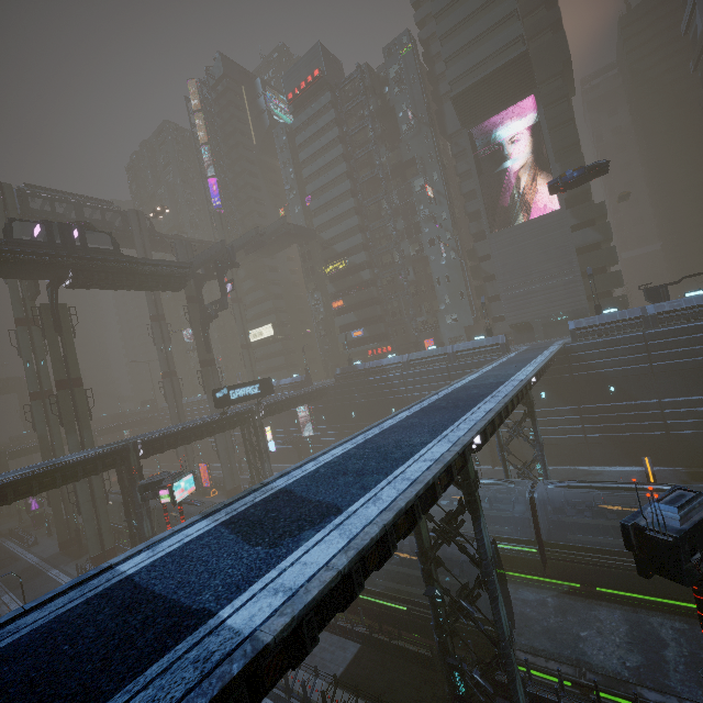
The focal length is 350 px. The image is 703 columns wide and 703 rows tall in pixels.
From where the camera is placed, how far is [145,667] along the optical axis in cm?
396

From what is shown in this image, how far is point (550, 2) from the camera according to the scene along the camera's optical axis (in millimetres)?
43875

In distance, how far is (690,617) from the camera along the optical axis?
17.4 m

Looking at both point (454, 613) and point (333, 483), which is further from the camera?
point (454, 613)

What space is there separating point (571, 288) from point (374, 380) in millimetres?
26678

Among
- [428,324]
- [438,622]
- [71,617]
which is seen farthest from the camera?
[428,324]

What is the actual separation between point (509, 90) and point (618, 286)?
89.9 feet

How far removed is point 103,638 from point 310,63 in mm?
75612

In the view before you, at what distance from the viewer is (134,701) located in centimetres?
354

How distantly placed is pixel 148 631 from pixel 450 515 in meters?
11.5

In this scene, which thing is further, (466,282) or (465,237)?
(465,237)

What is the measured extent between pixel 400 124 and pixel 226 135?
141 feet

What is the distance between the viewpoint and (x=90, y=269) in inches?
1377

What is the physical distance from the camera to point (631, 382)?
31516 mm

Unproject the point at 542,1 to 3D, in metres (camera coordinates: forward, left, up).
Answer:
(43.59, -23.64, 43.39)

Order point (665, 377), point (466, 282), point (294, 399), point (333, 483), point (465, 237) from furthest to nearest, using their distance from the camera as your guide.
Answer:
point (465, 237) → point (466, 282) → point (294, 399) → point (665, 377) → point (333, 483)

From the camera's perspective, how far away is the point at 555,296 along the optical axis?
4356cm

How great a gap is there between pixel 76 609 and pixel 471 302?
53105 mm

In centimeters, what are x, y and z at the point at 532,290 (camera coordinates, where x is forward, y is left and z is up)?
(4497, -2312, 780)

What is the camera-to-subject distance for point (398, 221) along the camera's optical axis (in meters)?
56.2

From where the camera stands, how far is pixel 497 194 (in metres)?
63.5

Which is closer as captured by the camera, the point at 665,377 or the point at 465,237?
the point at 665,377

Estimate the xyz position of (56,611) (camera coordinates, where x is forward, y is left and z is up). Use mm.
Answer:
(5543, 4651, -4097)
